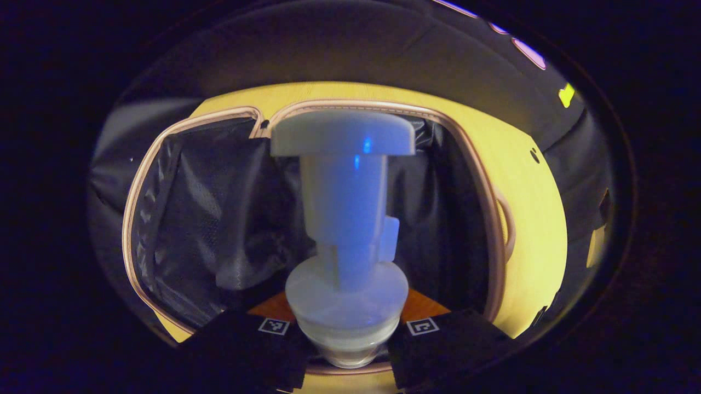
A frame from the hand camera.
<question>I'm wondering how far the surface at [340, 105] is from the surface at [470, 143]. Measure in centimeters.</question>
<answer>16.7 cm</answer>
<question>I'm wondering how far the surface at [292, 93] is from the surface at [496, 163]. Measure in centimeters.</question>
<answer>52.0 cm</answer>
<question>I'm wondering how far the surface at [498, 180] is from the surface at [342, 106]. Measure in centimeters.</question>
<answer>42.7 cm</answer>
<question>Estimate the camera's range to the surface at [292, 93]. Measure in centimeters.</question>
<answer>25.6 cm</answer>
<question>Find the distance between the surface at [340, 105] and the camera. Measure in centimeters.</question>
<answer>17.2 cm</answer>
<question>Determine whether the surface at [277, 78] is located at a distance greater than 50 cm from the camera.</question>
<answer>no</answer>
